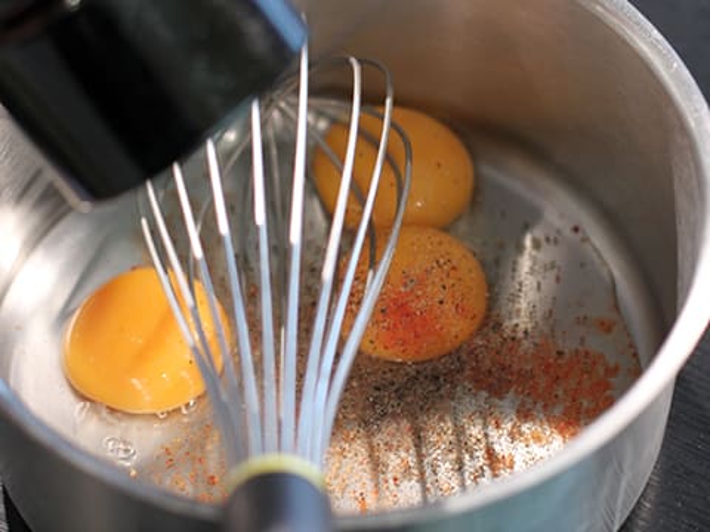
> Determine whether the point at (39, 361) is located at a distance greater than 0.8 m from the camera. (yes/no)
no
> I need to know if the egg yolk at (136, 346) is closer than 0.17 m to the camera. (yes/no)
no
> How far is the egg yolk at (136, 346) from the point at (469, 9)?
approx. 0.130 m
